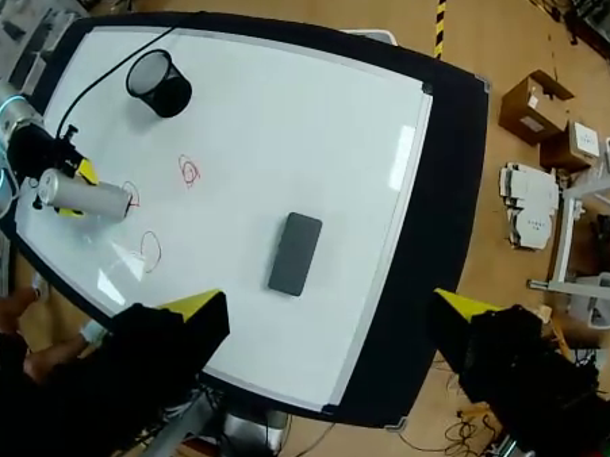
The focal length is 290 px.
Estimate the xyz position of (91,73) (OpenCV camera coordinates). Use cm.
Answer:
(-52.3, -34.2, 46.0)

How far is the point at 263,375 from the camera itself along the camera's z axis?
1.386 feet

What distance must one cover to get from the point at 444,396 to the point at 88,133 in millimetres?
1682

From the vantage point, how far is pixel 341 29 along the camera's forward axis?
1224 millimetres

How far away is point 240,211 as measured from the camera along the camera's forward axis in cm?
43.0

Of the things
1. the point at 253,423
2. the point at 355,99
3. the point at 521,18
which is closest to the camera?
the point at 355,99

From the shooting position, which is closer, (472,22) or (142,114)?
(142,114)

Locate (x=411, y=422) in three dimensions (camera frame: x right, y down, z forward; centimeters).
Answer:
(50.8, 100.5, 112.2)

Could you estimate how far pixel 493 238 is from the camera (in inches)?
44.97

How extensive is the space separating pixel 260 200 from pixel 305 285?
145mm

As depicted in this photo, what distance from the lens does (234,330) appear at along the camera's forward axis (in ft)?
1.399

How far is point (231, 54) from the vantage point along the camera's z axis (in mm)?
439

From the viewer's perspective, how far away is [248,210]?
42.9cm

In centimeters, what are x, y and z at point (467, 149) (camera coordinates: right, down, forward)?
(27.5, -12.8, 41.3)

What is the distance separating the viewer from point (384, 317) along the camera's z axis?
0.415 metres

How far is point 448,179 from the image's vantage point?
1.358ft

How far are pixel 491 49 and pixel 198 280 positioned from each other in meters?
1.842

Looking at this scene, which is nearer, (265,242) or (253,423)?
(265,242)

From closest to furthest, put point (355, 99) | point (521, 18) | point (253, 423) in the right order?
point (355, 99), point (253, 423), point (521, 18)

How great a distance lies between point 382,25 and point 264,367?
1607 millimetres

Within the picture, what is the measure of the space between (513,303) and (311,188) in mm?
1330

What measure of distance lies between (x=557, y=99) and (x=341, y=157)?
1.343m
